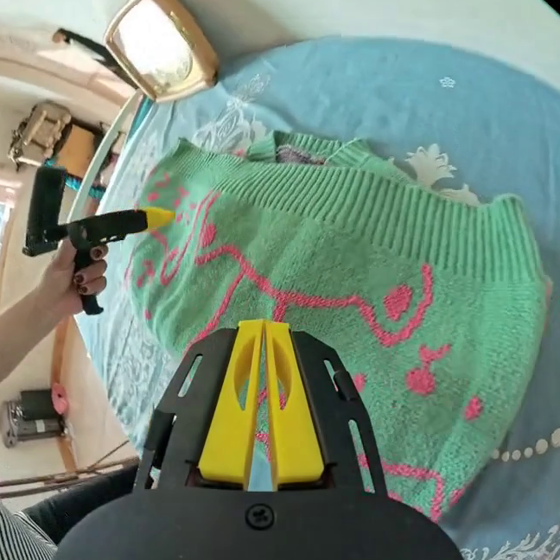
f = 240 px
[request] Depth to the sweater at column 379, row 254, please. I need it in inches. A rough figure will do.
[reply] about 8 inches
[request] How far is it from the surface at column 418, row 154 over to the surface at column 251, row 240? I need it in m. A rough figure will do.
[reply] about 0.21 meters
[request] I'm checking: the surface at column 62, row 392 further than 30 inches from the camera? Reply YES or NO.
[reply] YES
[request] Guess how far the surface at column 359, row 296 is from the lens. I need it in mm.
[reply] about 201 millimeters
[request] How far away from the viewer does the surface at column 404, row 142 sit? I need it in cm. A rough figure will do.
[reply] about 24 centimeters
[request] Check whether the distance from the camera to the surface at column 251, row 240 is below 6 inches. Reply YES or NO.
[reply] NO
